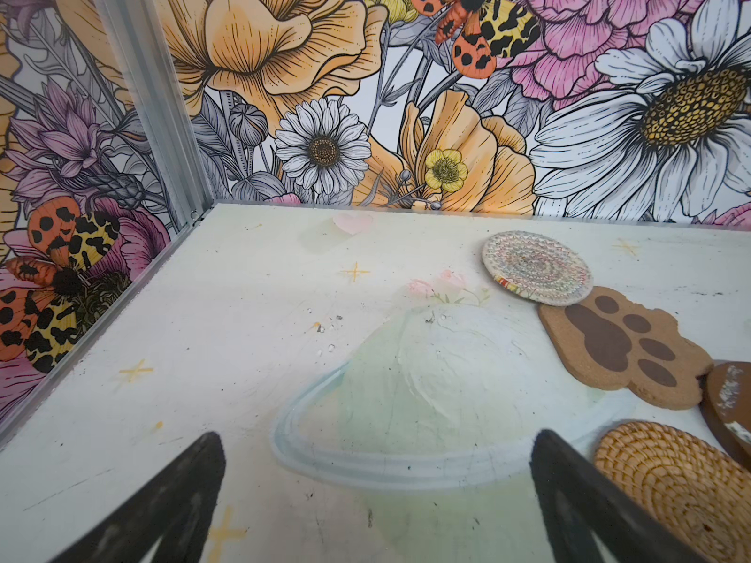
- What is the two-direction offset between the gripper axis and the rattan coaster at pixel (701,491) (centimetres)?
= right by 19.0, down by 10.4
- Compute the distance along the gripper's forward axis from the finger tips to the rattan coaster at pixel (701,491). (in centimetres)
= 4.8
